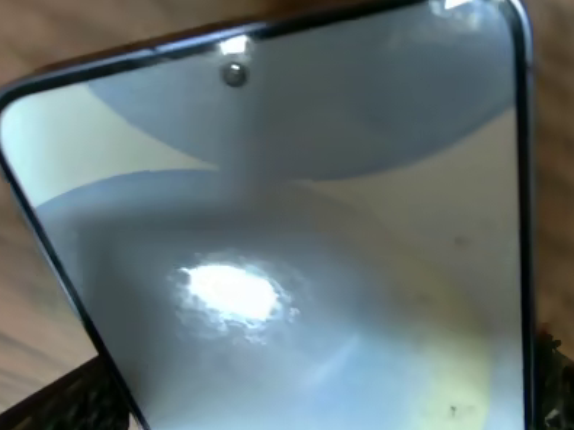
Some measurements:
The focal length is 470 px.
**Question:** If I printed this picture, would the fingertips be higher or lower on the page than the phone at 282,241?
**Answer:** In the picture, the fingertips appear lower than the phone at 282,241.

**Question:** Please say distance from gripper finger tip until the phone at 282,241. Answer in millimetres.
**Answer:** Measured from the fingertips, the phone at 282,241 is 36 millimetres away.

